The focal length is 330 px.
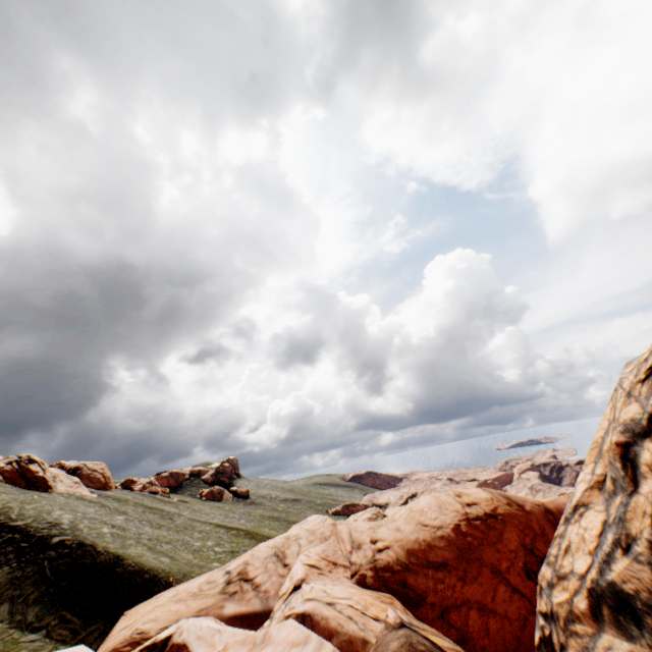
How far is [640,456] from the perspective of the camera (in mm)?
8469

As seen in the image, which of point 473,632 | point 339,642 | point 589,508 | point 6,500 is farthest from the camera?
point 6,500

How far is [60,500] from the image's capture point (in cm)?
4925

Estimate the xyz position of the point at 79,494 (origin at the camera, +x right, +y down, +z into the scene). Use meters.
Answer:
(-42.83, 29.35, 56.75)

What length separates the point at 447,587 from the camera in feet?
46.3

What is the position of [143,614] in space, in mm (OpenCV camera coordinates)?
(-9597, 15158, 17109)

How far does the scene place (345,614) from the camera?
1170 centimetres

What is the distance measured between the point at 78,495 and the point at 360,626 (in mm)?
64965

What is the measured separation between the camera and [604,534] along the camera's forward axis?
28.9 feet

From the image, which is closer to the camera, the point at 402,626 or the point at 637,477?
the point at 637,477

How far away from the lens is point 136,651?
10.4 metres

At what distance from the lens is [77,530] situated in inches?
1169

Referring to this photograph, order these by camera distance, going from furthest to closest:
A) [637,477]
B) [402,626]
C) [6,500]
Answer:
[6,500]
[402,626]
[637,477]

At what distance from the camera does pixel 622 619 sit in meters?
7.68

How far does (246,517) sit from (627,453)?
8179 centimetres

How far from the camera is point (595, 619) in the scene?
820cm

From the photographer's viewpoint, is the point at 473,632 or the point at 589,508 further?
the point at 473,632

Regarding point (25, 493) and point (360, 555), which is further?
point (25, 493)

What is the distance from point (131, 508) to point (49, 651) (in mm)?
41905

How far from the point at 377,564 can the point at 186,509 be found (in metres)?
65.9

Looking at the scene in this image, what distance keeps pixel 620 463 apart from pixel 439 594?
9.83 m

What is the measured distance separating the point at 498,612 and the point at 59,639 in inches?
1058

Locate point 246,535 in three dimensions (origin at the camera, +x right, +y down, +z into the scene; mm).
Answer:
(-14205, 37187, 57906)
